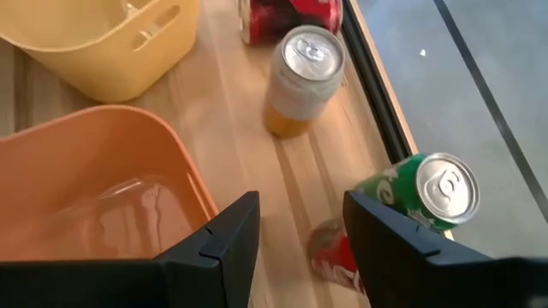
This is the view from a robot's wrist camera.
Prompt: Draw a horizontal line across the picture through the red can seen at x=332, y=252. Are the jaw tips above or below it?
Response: In the picture, the jaw tips are above the red can seen at x=332, y=252.

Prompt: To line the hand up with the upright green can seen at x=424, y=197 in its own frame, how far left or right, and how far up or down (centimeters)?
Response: Move 9.8 cm right and 4.7 cm down.

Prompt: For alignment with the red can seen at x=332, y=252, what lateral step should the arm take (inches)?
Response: 1.2 in right, more or less.

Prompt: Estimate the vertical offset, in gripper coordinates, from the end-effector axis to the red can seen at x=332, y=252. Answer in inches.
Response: Move 3.7 in down.

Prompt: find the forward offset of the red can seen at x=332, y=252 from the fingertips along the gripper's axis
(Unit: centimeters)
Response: The red can seen at x=332, y=252: 8.1 cm.

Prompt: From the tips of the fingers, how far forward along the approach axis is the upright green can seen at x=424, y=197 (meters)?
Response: 0.087 m ahead.

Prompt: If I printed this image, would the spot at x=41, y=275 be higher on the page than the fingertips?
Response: No.

